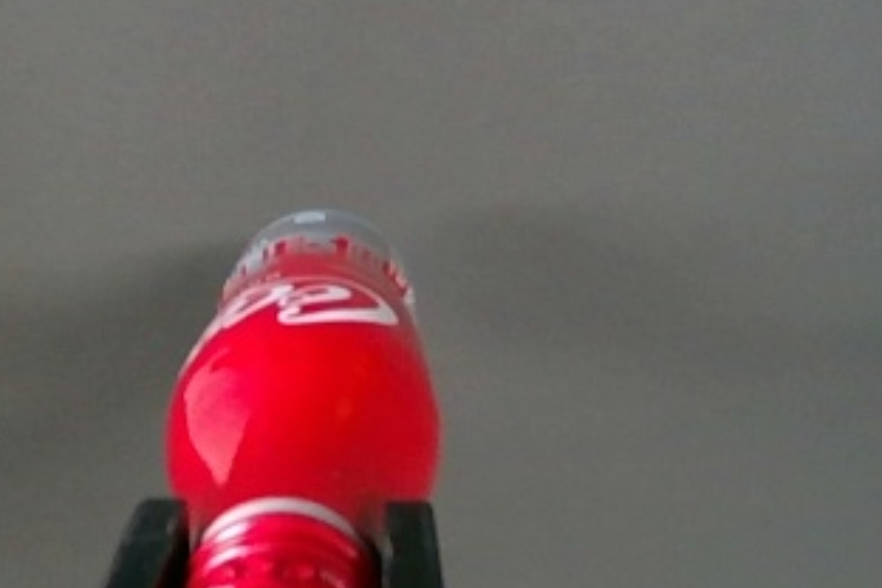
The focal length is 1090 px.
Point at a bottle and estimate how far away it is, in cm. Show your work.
Pixel: (303, 419)
Edges: (176, 491), (428, 491)
Size in pixels = 428 − 176 = 252 px
Physical size ≈ 3.9 cm
Distance from the camera = focal length × physical size ÷ size in pixels = 1090 × 3.9 ÷ 252 = 16.9 cm
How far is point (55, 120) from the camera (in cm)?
40.0
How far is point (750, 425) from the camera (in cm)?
43.4
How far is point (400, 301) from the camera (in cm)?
21.3
